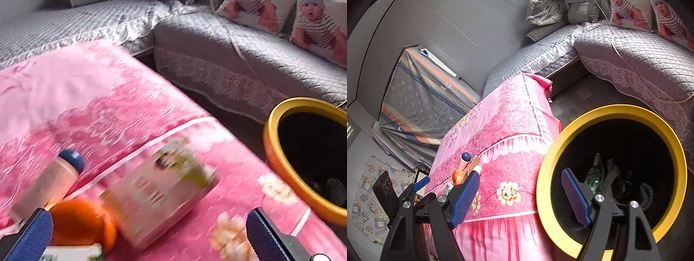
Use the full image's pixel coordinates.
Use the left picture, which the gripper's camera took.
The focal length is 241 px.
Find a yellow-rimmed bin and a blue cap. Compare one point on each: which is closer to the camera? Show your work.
Yellow-rimmed bin: pixel (327, 161), depth ≈ 41.5 cm
Blue cap: pixel (72, 160), depth ≈ 24.3 cm
Comparison: 24.3 < 41.5
Closer: blue cap
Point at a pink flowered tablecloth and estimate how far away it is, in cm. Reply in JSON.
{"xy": [41, 121], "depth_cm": 32.0}
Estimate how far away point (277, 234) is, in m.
0.080
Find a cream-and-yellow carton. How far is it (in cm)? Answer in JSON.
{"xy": [159, 192], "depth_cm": 20.2}
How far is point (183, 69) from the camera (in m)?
1.082
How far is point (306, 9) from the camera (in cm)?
87.9
